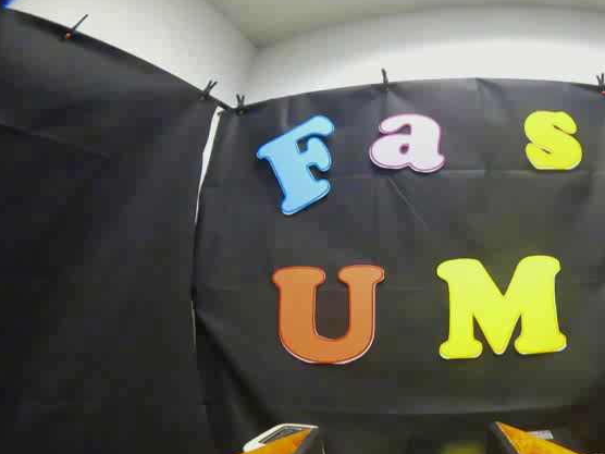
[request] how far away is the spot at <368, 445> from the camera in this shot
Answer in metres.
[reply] 0.685 m
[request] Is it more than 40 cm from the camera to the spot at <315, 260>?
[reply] yes
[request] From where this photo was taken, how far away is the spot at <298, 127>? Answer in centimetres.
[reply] 107.4 cm
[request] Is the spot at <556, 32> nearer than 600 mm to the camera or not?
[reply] no
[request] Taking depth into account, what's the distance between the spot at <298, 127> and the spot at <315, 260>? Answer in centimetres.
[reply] 48.5 cm
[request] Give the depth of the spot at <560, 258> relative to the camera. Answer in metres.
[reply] 0.667 m
